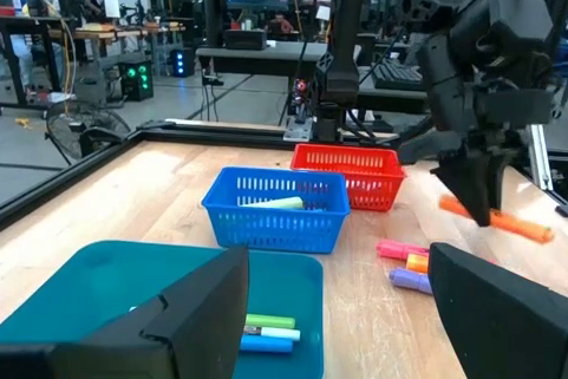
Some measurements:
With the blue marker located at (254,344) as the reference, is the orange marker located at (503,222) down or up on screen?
Up.

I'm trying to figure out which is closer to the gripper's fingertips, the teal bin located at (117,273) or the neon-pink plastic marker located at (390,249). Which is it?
The teal bin.

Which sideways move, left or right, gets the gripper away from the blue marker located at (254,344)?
Right.

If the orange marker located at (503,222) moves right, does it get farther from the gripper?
Yes.

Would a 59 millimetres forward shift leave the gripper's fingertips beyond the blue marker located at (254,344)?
No.

